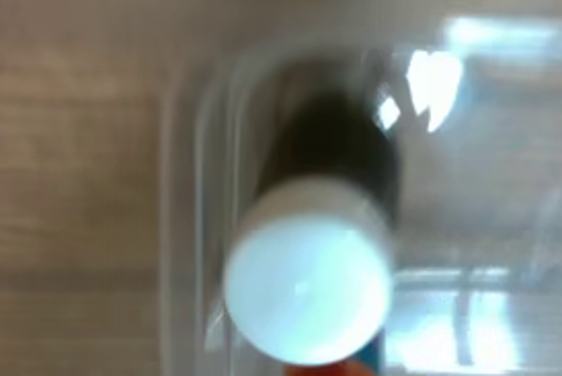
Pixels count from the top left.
true width of the white cap located at (308, 268):
2.8cm
sensor-to-white cap located at (308, 268) distance:
11.1cm
